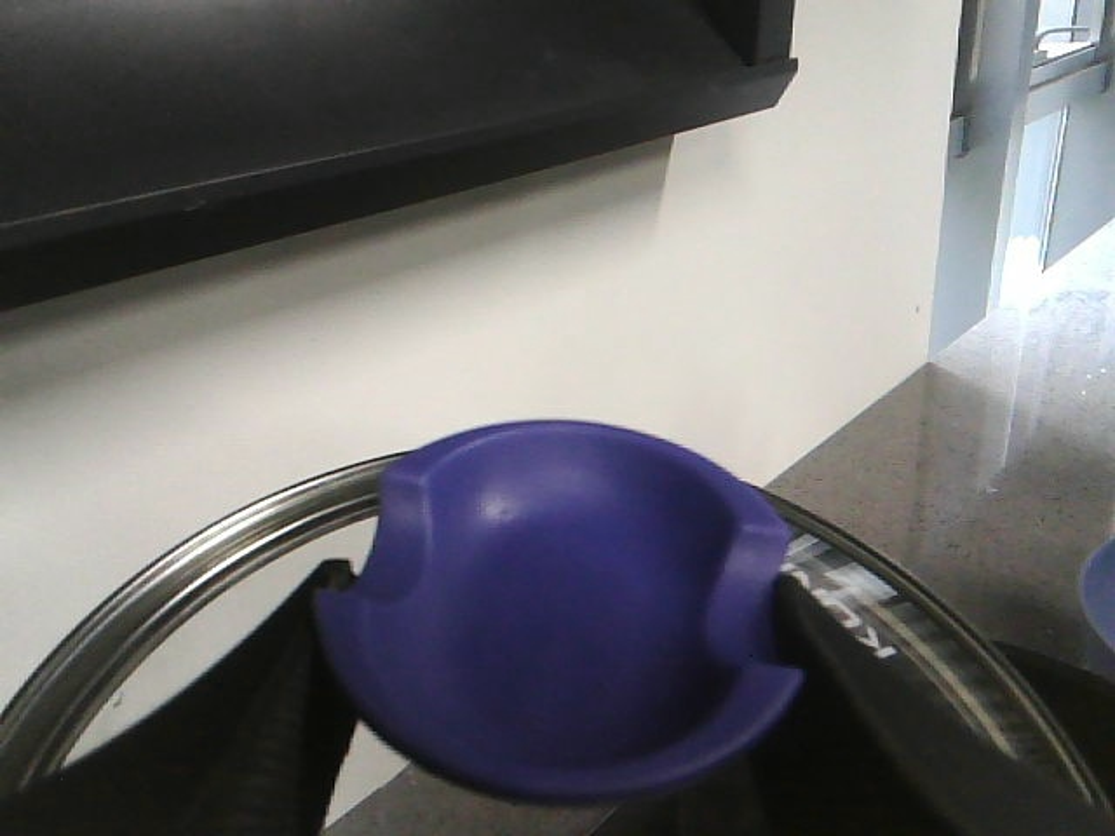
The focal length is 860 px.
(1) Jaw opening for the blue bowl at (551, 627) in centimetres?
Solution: 5.4
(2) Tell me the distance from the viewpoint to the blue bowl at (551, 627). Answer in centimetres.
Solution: 10.8
